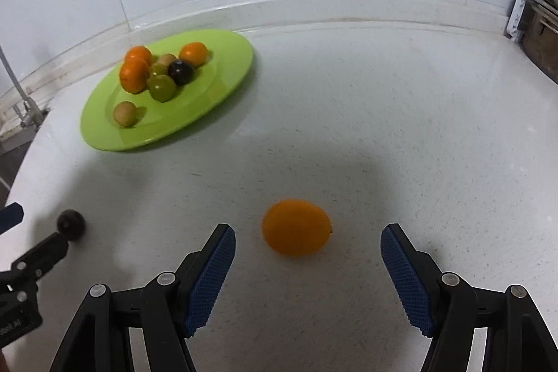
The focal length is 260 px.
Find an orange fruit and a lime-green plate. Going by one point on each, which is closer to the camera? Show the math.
Orange fruit: pixel (296, 227), depth ≈ 12.9 cm
Lime-green plate: pixel (231, 54), depth ≈ 26.6 cm
Depths: 12.9 < 26.6
Closer to the camera: orange fruit
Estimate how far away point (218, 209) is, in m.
0.164
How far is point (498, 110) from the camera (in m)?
0.229
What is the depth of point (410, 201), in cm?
16.5
